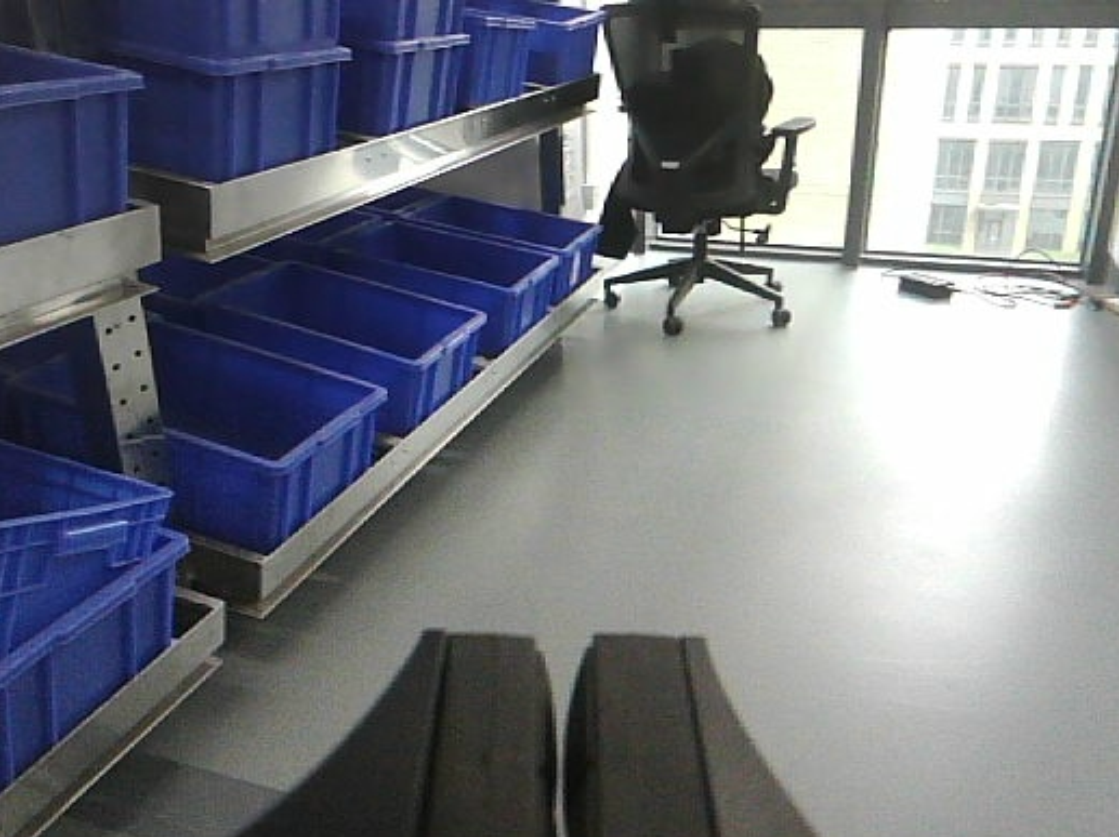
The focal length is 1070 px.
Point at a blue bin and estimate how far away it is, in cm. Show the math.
Location: (232, 117)
Edges: (232, 59), (232, 178)
Size in the image = 178 − 59 = 119 px
Actual size ≈ 14.9 cm
Depth = focal length × actual size ÷ size in the image = 1070 × 14.9 ÷ 119 = 134.0 cm
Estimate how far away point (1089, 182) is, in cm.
364.2
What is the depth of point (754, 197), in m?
3.207
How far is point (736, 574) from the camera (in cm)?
194.2
